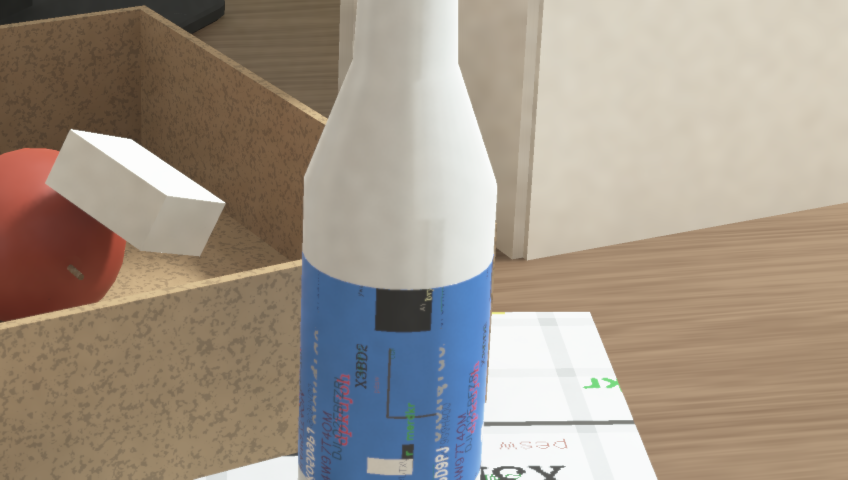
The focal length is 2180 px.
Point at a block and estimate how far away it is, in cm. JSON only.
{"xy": [135, 193], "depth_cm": 81.0}
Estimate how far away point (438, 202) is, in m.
0.65
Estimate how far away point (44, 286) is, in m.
0.85
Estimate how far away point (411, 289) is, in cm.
65.9
